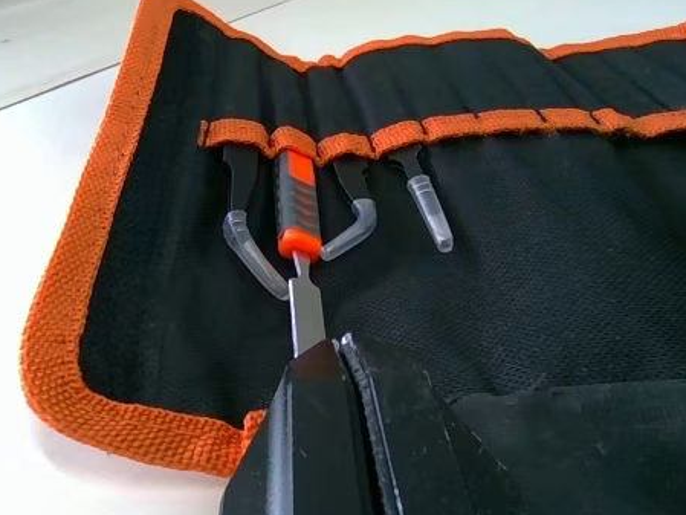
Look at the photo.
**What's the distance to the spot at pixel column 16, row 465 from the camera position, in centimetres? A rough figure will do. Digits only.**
10

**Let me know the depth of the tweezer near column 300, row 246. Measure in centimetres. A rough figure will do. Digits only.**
14

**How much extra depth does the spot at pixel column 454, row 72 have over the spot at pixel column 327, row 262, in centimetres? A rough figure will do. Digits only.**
6

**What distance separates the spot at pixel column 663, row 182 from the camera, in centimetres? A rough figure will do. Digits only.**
17

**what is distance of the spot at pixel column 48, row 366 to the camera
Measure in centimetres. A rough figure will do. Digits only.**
10

